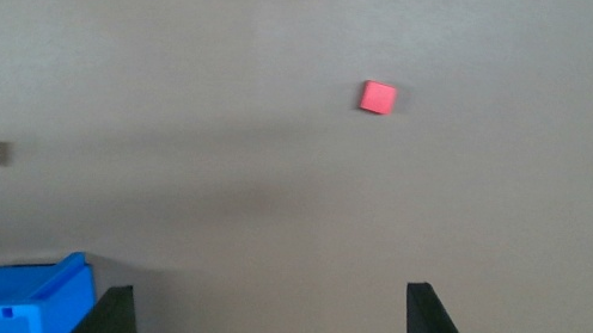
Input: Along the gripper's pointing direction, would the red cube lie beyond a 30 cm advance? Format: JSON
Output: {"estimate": true}
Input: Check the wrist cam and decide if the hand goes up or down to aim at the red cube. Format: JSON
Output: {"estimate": "up"}
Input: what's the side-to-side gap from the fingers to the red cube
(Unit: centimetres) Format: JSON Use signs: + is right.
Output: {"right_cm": 10.9}
